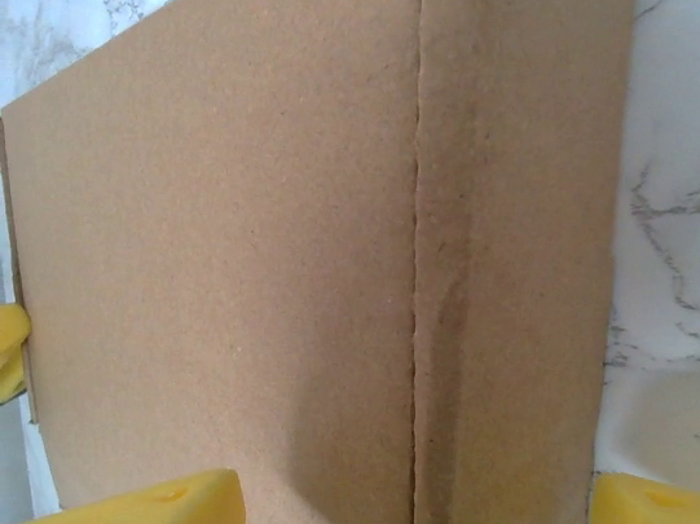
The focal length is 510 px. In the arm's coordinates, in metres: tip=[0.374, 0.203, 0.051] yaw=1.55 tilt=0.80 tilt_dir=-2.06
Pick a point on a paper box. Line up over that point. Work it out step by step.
Paper box: at (312, 212)
Where the gripper would land: (417, 497)
Error right in the picture ≈ -0.013 m
Error up in the picture ≈ 0.052 m
Picture right, in the arm's axes = (cos(yaw), sin(yaw)) = (cos(1.55), sin(1.55)) = (0.021, 1.000)
Picture up, in the arm's axes = (-sin(yaw), cos(yaw)) = (-1.000, 0.021)
Move = error right * picture right + error up * picture up = -0.013 * (0.021, 1.000) + 0.052 * (-1.000, 0.021) = (-0.052, -0.012) m
Target = tip + move = (0.374, 0.203) + (-0.052, -0.012) = (0.322, 0.191) m
Length of the move = sqrt((-0.052)^2 + (-0.012)^2) = 0.053 m
Lined up before moving (within 0.02 m)? 0.053 >= 0.02, so no
